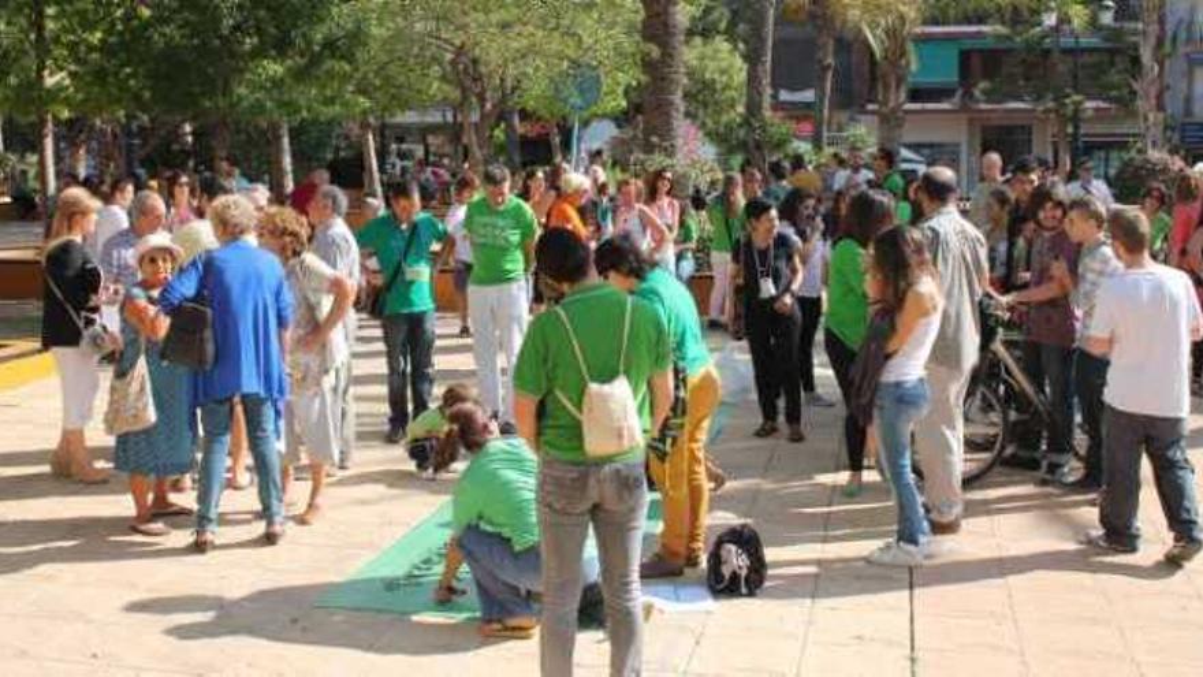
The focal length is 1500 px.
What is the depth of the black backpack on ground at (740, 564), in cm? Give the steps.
Edges: (736, 524), (736, 597)
Actual size ≈ 30.3 cm
Size in the image = 597 − 524 = 73 px
Depth = focal length × actual size ÷ size in the image = 1500 × 30.3 ÷ 73 = 622.6 cm
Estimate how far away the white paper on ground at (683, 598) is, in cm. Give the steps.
Edges: (643, 596), (712, 596)
Actual size ≈ 28.4 cm
Size in the image = 712 − 643 = 69 px
Depth = focal length × actual size ÷ size in the image = 1500 × 28.4 ÷ 69 = 617.4 cm
